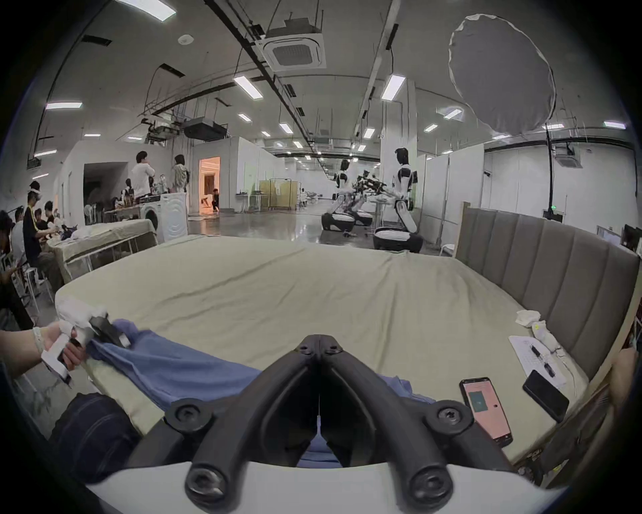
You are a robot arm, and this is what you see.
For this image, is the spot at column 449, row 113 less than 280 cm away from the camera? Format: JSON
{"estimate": false}
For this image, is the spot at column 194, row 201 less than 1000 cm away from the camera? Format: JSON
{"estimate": true}
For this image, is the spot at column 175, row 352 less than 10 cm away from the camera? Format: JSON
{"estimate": false}
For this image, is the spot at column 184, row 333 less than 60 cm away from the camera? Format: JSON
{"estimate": true}
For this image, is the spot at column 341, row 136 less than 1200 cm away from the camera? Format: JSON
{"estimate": true}
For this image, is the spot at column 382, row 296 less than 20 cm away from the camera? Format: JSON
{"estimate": false}
